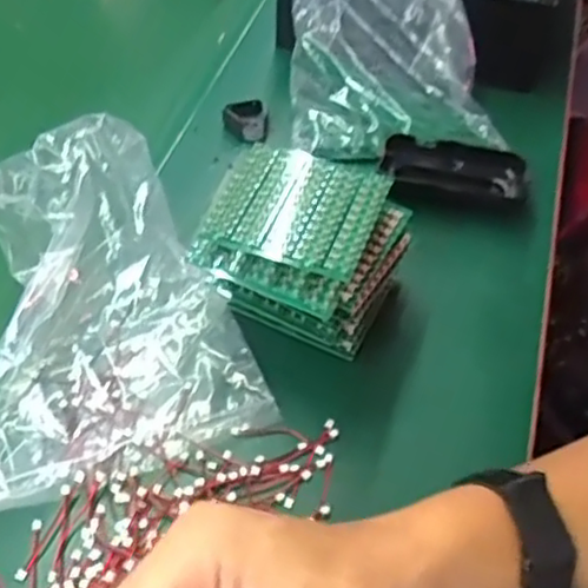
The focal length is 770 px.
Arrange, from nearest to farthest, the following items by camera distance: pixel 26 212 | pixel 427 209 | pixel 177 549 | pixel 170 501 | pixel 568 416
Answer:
pixel 177 549 → pixel 170 501 → pixel 26 212 → pixel 427 209 → pixel 568 416

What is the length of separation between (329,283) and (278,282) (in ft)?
0.092

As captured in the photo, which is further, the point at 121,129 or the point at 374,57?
the point at 374,57

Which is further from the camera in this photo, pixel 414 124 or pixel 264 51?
pixel 264 51

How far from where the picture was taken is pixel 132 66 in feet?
4.790

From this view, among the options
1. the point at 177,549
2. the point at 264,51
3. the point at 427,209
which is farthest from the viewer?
the point at 264,51

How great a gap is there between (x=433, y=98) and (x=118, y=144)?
253 millimetres

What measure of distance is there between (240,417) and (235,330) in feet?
0.188

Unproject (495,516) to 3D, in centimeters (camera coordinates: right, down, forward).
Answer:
(8.1, 8.9, 30.8)

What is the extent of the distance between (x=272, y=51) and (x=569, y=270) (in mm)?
495

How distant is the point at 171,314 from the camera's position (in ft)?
1.596

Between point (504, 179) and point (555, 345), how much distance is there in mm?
408

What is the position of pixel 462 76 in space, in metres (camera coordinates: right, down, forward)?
(0.133, -0.172, 0.592)

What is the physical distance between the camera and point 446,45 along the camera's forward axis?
1.948 feet

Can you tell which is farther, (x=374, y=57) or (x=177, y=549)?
(x=374, y=57)

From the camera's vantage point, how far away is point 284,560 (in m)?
0.261

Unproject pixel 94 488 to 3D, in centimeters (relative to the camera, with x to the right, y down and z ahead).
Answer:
(-10.6, 10.3, 41.9)

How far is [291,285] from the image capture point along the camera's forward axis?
419 mm

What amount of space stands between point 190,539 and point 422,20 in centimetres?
46.7

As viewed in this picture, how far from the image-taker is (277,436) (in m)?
0.446

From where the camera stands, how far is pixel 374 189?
440mm

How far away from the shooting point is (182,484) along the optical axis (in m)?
0.423

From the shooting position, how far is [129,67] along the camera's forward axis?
57.47 inches
